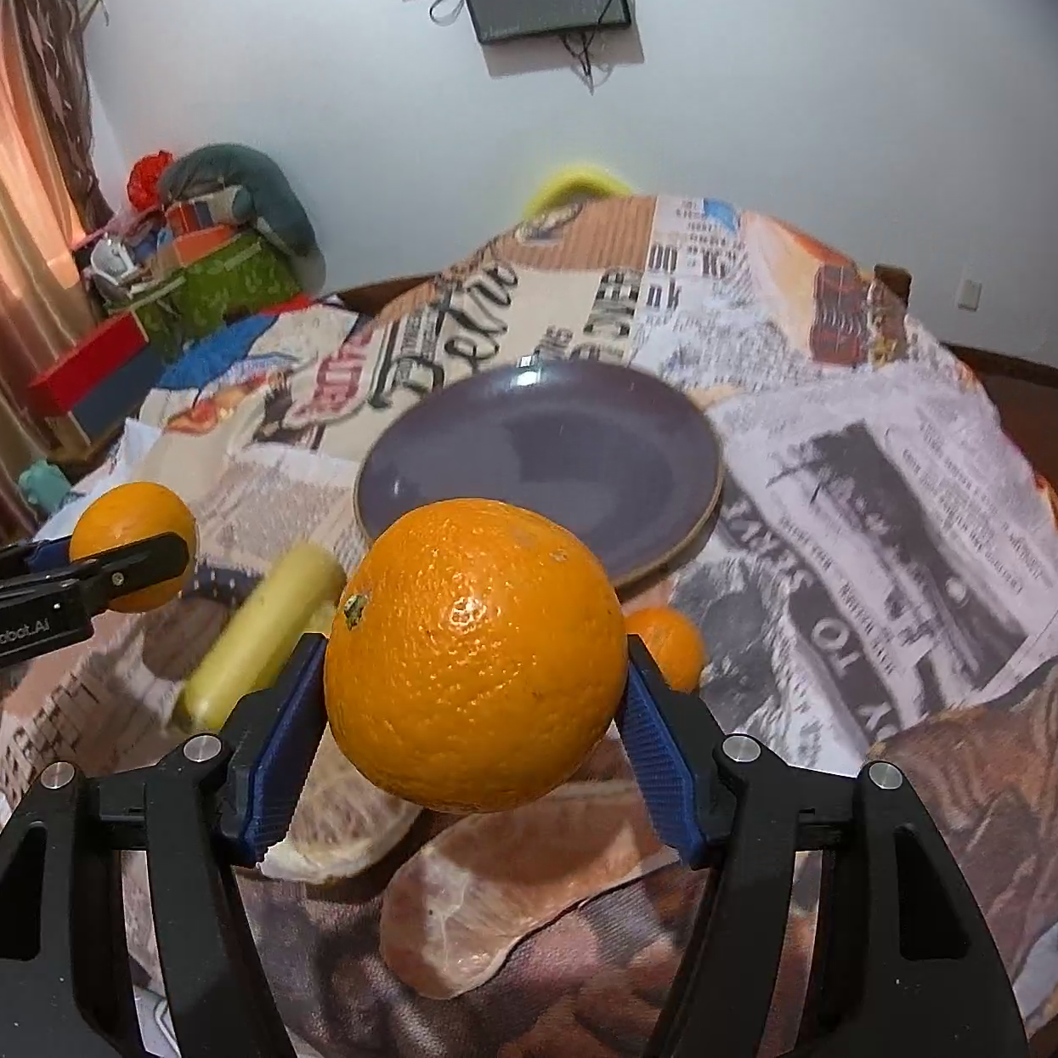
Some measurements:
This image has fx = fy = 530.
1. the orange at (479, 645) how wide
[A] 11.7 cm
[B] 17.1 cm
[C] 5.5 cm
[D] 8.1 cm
C
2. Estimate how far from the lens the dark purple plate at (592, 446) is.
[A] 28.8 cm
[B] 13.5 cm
A
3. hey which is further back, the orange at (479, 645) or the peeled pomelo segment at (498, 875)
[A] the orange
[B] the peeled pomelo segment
B
